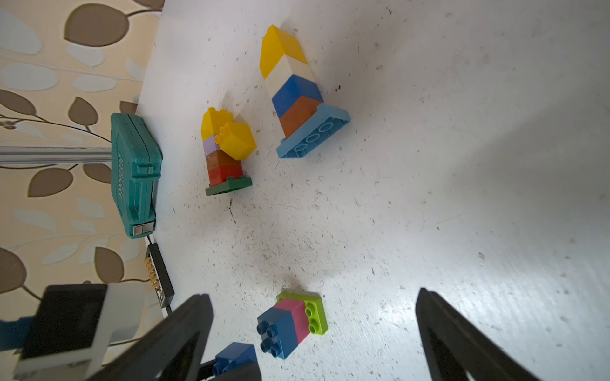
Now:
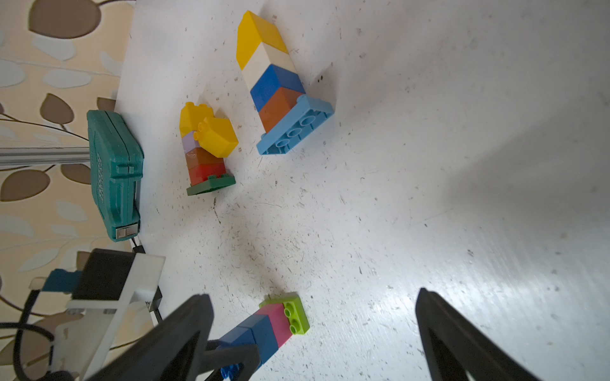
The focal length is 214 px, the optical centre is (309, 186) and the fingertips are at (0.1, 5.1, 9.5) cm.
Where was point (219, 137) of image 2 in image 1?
[239, 141]
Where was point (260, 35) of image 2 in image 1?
[284, 47]
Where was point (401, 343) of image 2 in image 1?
[412, 343]
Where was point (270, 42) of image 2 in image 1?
[292, 54]
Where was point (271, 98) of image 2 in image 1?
[292, 105]
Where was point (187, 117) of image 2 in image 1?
[209, 122]
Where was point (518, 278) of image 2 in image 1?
[528, 281]
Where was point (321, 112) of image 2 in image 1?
[339, 119]
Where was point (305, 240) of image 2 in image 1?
[319, 241]
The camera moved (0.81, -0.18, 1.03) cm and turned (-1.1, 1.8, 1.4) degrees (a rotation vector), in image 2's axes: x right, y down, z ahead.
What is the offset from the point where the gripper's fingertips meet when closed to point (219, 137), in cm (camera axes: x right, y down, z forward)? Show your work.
In image 1: (239, 141)
Lens distortion: small
With the camera's turn undone = (239, 141) rotated by (1.1, -1.8, -1.4) degrees = (230, 138)
Disparity in x = 230 - 219 = 11 px
Pixels from centre = 230 - 309 = -79 px
Depth = (focal length × move right - pixels from centre × move ahead) / disparity = (214 × 0.81 - (-79) × 1.03) / 11 = (173.34 - (-81.37)) / 11 = 254.71 / 11 = 23.2 cm
Right of the camera ≈ -9.8 cm
Down from the camera ≈ -4.9 cm
Offset = (right, down, depth) - fingertips = (-9.8, -4.9, 23.2) - (0.1, 5.1, 9.5) = (-9.9, -10.0, 13.7) cm
Between the fingers? no
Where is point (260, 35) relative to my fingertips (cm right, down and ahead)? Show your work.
In image 1: (284, 47)
Lens distortion: small
With the camera's turn undone = (284, 47) rotated by (1.1, -1.8, -1.4) degrees = (273, 41)
Disparity in x = 273 - 260 = 13 px
Pixels from centre = 273 - 309 = -36 px
Depth = (focal length × move right - pixels from centre × move ahead) / disparity = (214 × 0.81 - (-36) × 1.03) / 13 = (173.34 - (-37.08)) / 13 = 210.42 / 13 = 16.2 cm
Right of the camera ≈ -3.7 cm
Down from the camera ≈ -10.7 cm
Offset = (right, down, depth) - fingertips = (-3.7, -10.7, 16.2) - (0.1, 5.1, 9.5) = (-3.8, -15.8, 6.7) cm
Between the fingers? no
